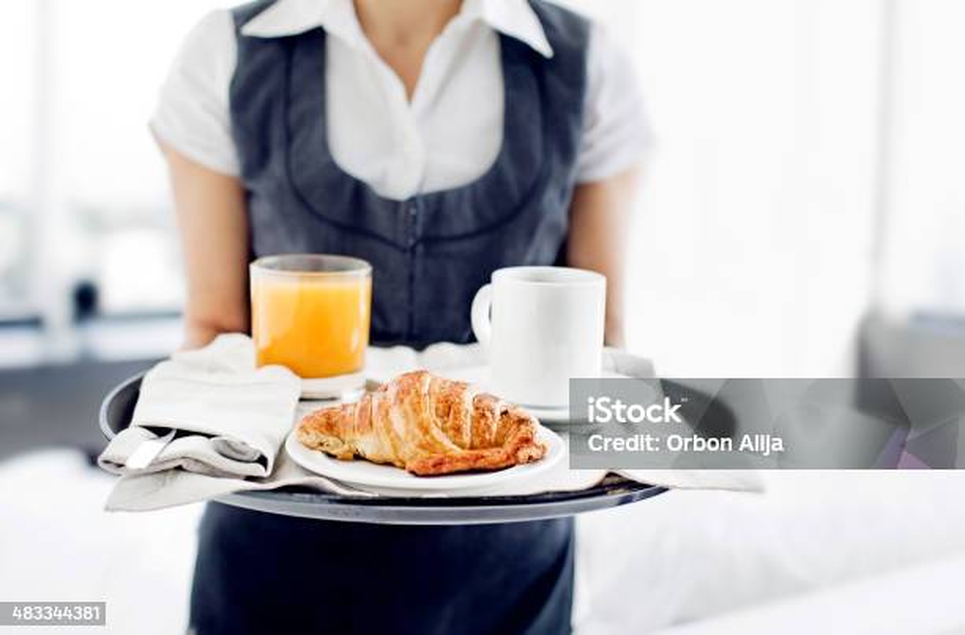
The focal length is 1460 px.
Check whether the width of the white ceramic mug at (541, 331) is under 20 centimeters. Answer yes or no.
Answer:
yes
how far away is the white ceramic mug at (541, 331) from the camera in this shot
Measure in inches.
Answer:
I'd say 39.1 inches.
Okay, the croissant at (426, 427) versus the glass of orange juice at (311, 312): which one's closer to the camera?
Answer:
The croissant is closest.
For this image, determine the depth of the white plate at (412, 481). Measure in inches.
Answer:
34.3 inches or so.
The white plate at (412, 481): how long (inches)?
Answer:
My estimate is 6.3 inches.
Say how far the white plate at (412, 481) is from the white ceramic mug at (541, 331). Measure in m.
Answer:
About 0.173 meters apart.
